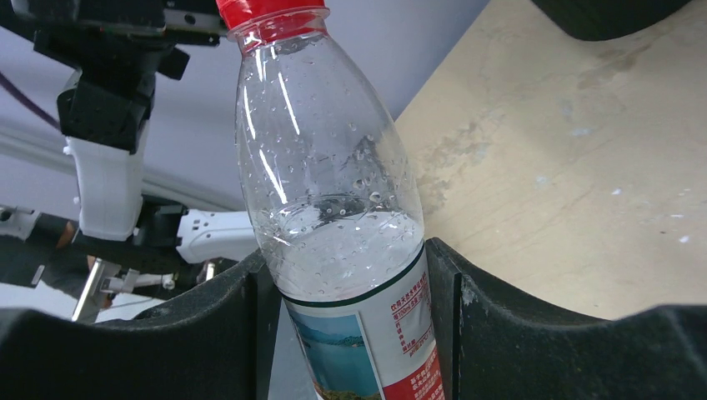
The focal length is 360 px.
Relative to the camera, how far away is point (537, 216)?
16.47 inches

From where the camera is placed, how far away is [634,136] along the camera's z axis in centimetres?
36.1

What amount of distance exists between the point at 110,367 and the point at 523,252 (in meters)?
0.433

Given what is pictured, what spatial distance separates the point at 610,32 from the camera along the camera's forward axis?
0.404 meters

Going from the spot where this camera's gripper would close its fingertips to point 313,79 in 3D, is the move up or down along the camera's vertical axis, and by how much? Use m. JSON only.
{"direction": "up", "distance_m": 0.051}

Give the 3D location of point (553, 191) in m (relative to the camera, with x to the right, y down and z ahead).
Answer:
(0.222, -0.016, 0.412)

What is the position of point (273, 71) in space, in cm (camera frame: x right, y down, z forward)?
(-2.4, -3.7, 9.9)

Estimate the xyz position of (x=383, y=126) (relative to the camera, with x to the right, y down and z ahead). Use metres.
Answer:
(0.007, -0.024, 0.109)

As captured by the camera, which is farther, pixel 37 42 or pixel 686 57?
pixel 686 57

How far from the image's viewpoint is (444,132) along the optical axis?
59.7 cm

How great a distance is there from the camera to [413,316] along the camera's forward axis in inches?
4.28

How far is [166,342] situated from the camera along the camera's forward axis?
0.174 feet

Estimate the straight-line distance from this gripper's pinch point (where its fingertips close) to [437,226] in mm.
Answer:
408

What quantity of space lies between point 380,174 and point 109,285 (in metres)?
1.253

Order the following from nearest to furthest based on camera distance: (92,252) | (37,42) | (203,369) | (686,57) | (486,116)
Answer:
(203,369) < (37,42) < (686,57) < (92,252) < (486,116)

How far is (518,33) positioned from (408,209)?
54.3cm

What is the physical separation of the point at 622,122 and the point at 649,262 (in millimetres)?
150

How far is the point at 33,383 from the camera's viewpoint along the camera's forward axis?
3.6cm

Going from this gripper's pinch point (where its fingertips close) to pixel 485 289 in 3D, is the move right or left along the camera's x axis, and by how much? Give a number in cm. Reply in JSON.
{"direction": "right", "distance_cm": 3.2}

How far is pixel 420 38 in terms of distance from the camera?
64.9 cm

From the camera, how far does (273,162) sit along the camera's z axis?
9.9cm

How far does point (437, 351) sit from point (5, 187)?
101.5 centimetres

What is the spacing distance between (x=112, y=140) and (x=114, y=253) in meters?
0.198

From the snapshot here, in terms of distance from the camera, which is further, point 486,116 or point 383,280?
point 486,116

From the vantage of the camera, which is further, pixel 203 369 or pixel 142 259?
pixel 142 259

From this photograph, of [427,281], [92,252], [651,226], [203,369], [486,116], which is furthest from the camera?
[486,116]

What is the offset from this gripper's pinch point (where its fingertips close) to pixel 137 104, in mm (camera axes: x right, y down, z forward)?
(-195, -104, 165)
